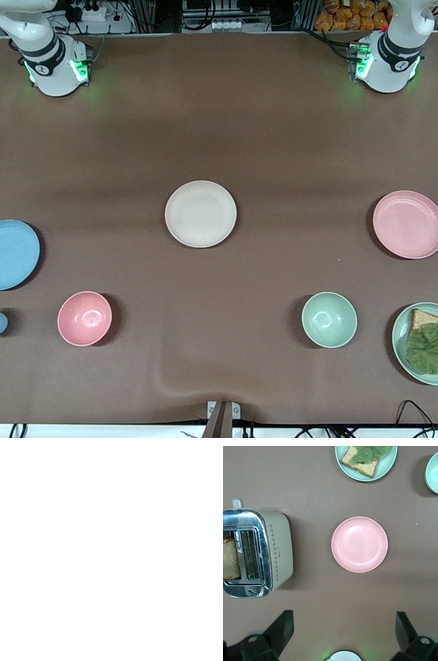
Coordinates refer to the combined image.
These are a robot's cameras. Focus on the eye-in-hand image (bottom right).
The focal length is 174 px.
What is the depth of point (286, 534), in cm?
58.0
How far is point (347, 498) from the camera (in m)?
0.602
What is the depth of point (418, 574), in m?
0.645
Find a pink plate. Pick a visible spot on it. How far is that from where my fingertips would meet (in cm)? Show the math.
Where the fingertips would meet: pixel (345, 621), depth ≈ 16.4 cm
Pink plate: pixel (359, 544), depth ≈ 62.8 cm
Forward = object depth − fingertip depth = 62.8 − 16.4 = 46.4 cm
Right of the fingertips ≈ 2.4 cm
Down from the fingertips ≈ -10.2 cm
Straight-line distance = √(forward² + right² + down²) = √(46.4² + 2.4² + (-10.2)²) = 47.6 cm
